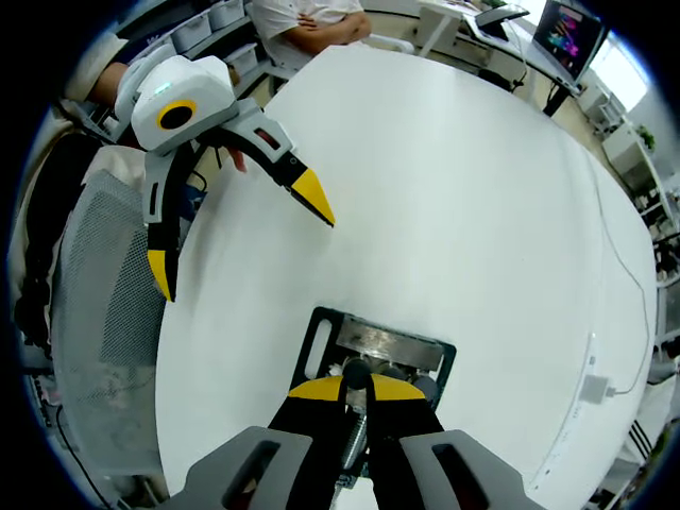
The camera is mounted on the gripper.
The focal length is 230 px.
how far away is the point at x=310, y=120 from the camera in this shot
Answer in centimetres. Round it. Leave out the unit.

25

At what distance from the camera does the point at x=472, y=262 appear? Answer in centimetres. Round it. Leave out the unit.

21

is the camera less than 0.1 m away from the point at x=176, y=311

no

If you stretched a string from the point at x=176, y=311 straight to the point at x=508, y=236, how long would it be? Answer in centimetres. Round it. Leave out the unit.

39

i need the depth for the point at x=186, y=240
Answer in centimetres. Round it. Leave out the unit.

22

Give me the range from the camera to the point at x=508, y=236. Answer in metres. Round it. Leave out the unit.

0.21

